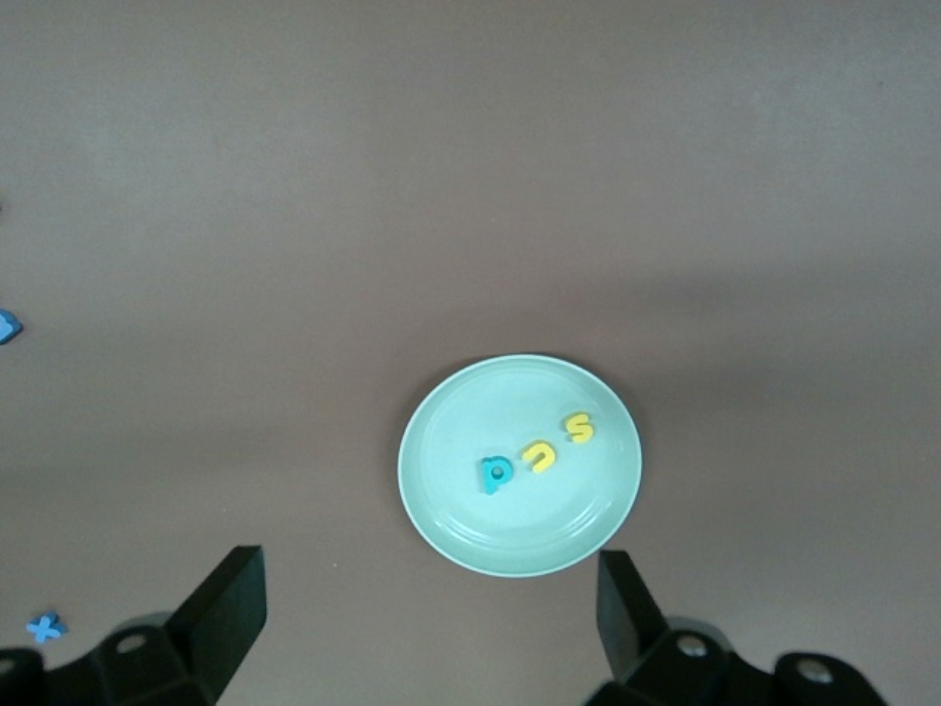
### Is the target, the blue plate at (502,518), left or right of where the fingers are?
Right.

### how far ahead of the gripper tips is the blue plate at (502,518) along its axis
About 12.6 inches.

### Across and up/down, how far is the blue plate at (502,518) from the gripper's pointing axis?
Right: 1.5 inches / down: 4.7 inches.

